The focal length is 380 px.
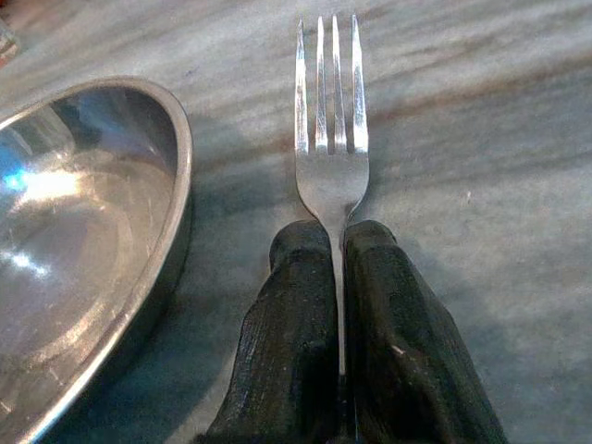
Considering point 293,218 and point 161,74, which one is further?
point 161,74

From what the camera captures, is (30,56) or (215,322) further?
(30,56)

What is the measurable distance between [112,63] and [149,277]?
21.3 centimetres

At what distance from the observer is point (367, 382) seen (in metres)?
0.068

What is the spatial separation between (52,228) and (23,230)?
16mm

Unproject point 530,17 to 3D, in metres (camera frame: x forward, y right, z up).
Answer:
(0.137, 0.086, 0.073)

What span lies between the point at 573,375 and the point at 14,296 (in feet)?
0.574

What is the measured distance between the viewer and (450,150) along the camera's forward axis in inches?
4.51

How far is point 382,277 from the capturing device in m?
0.073

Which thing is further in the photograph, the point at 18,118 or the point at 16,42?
the point at 16,42

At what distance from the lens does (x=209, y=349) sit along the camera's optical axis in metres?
0.102

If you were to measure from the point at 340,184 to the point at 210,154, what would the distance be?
57 mm

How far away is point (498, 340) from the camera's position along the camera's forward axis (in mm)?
81

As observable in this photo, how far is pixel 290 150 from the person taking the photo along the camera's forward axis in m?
0.136

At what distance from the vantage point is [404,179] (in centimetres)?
11.3

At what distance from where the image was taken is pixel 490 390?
77 mm

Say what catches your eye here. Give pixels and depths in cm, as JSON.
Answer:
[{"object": "steel bowl", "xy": [83, 232], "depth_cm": 14.7}, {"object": "metal fork", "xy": [332, 176], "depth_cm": 12.6}]

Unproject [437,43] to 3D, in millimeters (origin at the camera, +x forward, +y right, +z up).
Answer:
(146, 55, 68)
